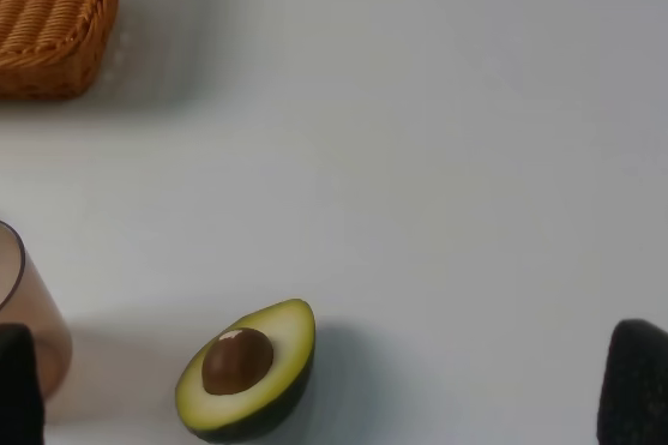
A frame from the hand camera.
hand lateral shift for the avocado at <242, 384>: left 2.7 cm
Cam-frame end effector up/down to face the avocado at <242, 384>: down
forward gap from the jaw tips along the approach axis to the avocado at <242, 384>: 18.3 cm
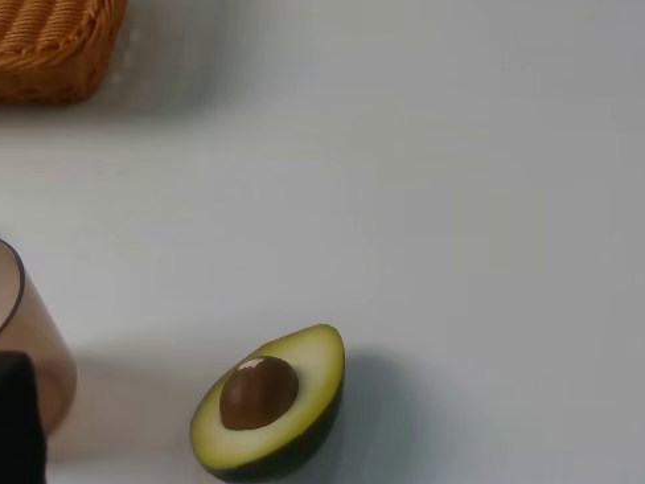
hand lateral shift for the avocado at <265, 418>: left 2.7 cm
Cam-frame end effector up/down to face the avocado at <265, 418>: down
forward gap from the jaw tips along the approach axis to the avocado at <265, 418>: 18.2 cm
